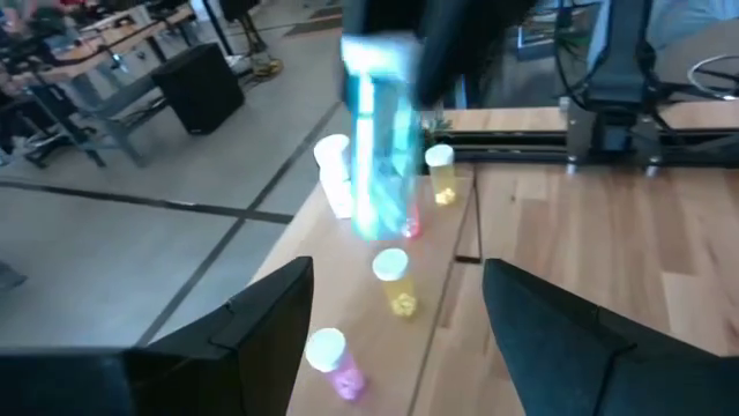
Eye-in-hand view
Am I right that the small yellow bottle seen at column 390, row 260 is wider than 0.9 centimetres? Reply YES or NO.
YES

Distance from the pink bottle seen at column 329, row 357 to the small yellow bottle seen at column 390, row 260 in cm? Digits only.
8.3

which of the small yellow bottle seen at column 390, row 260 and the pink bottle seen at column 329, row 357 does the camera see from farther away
small yellow bottle

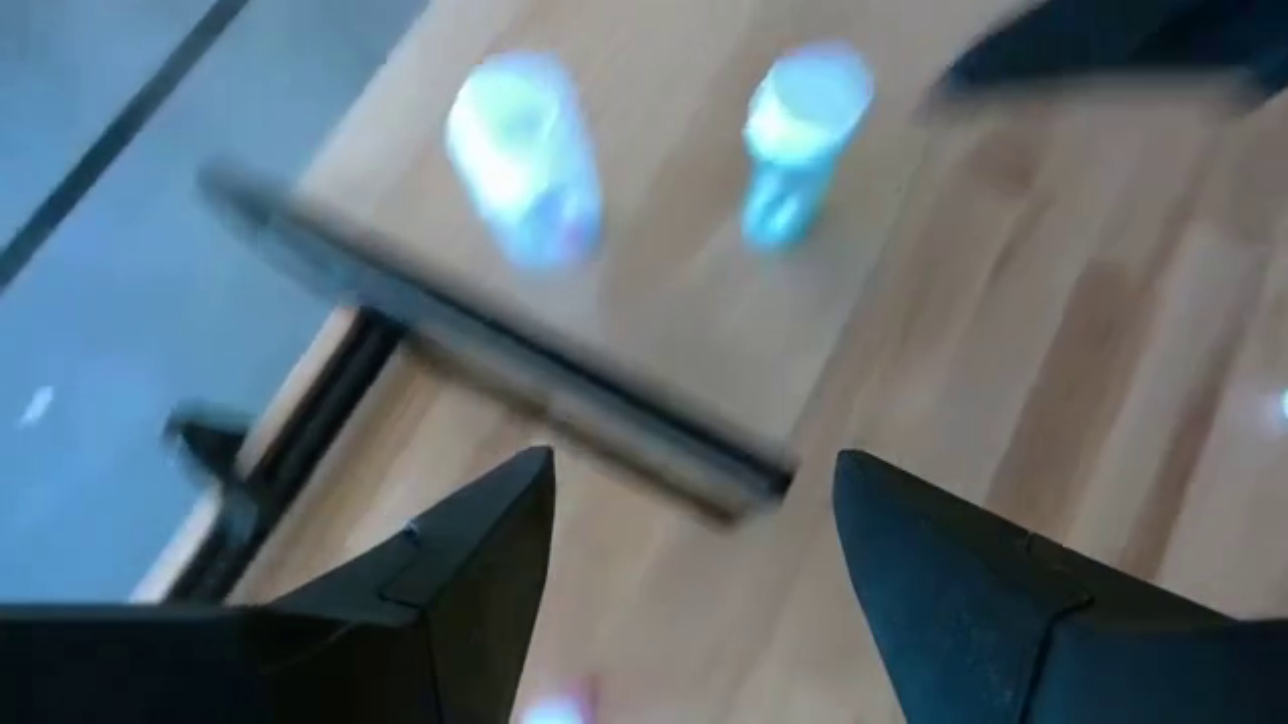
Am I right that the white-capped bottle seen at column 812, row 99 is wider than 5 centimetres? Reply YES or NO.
NO

